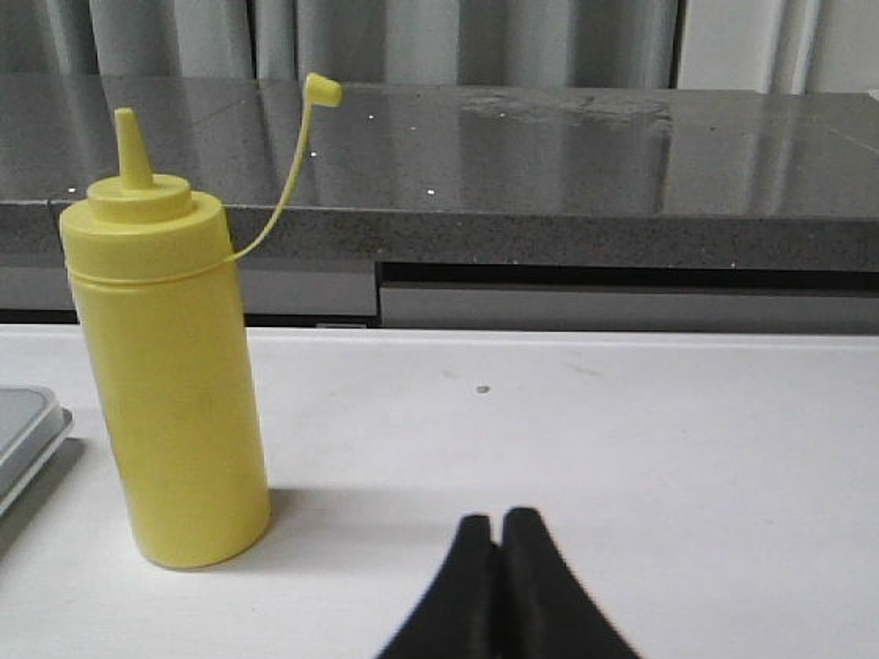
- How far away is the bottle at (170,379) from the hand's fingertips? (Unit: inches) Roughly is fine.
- Distance is 9 inches.
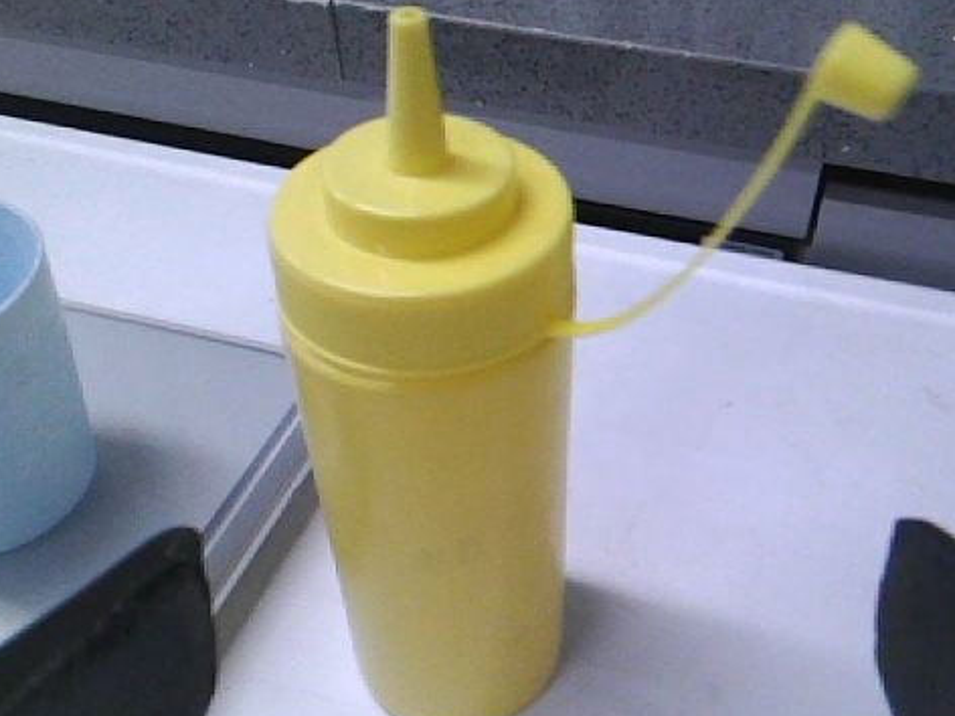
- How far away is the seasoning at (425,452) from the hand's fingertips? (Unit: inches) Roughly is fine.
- Distance is 3 inches.
